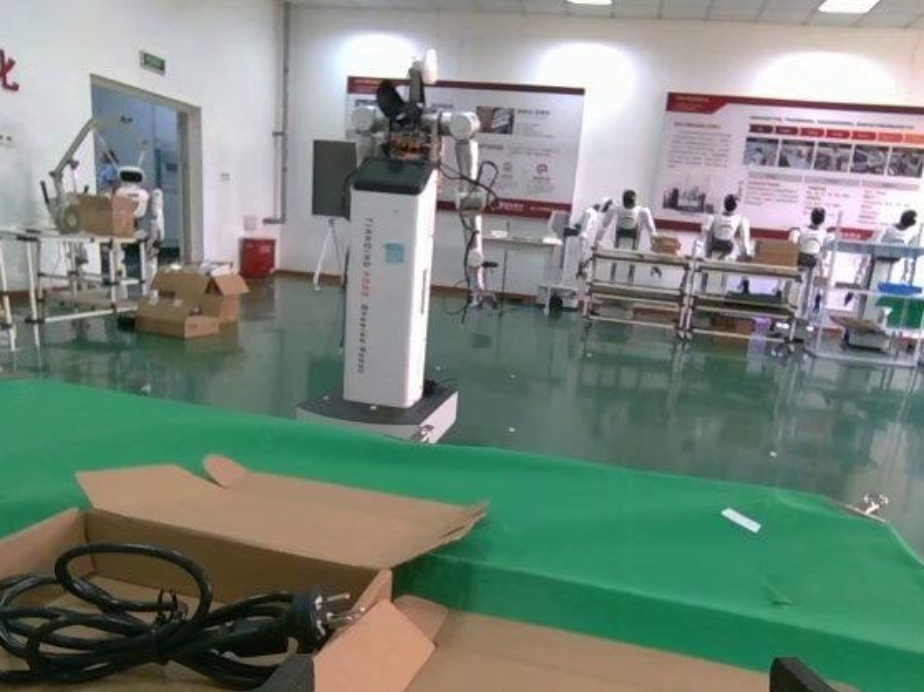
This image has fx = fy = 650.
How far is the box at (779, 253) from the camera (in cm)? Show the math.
Physical span ≈ 34.2 cm
Endpoints: (757, 251), (798, 255)
Span in pixels = sqrt((798 - 757)^2 + (255 - 251)^2) = 41 px
Depth = focal length * physical span / span in pixels = 650 * 34.2 / 41 = 542.2 cm
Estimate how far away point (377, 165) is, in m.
2.532
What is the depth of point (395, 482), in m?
0.712
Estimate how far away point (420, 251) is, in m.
2.523
